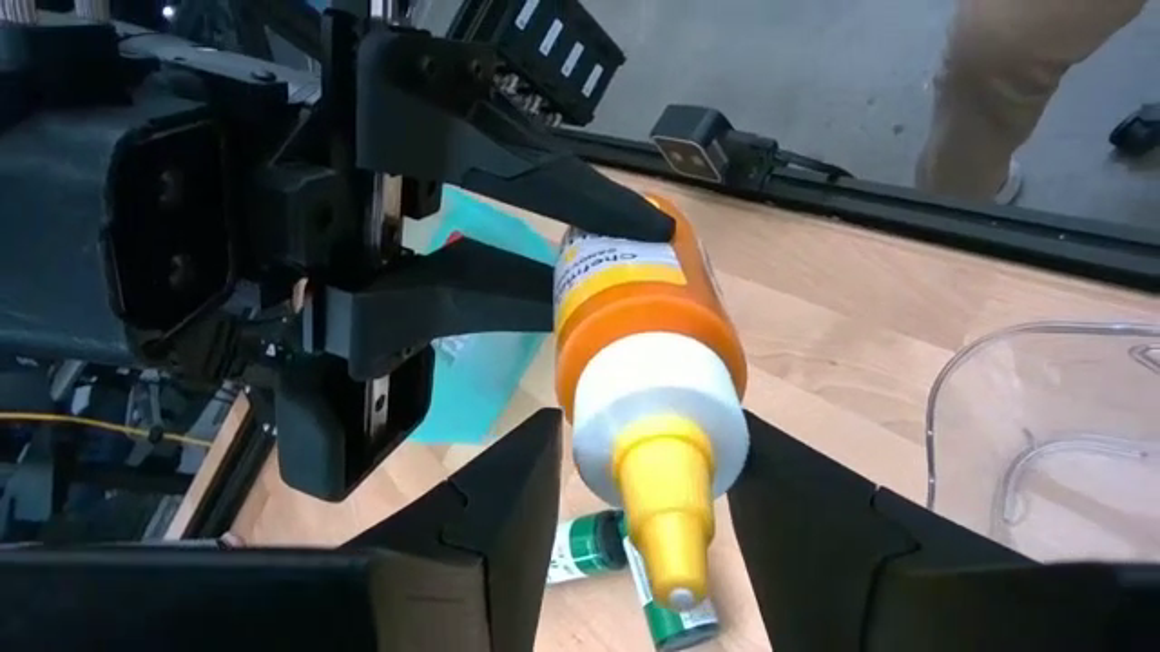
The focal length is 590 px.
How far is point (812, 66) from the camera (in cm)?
141.3
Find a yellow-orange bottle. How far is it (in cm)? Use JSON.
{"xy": [649, 355], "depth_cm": 10.0}
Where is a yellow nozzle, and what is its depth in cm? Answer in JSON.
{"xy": [662, 453], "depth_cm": 8.7}
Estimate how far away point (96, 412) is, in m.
2.05
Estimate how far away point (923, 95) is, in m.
1.20
